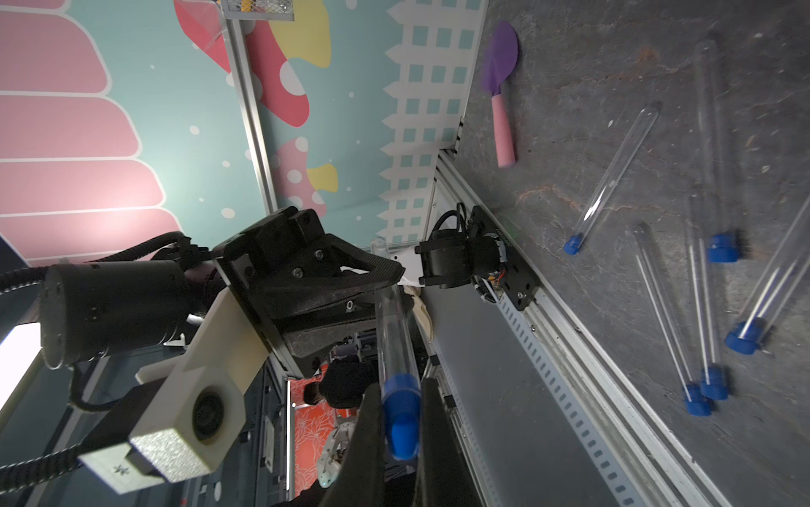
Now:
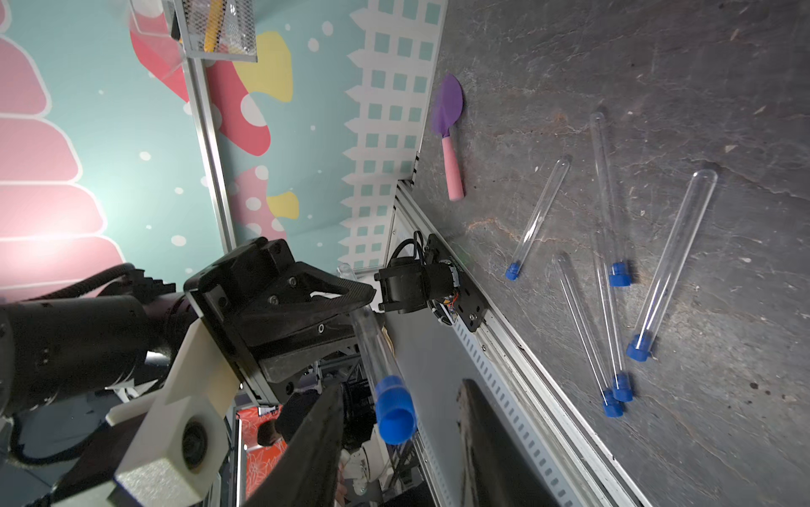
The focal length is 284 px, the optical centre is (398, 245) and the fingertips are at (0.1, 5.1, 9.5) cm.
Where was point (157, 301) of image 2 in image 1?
[200, 267]
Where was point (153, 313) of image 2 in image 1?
[195, 278]
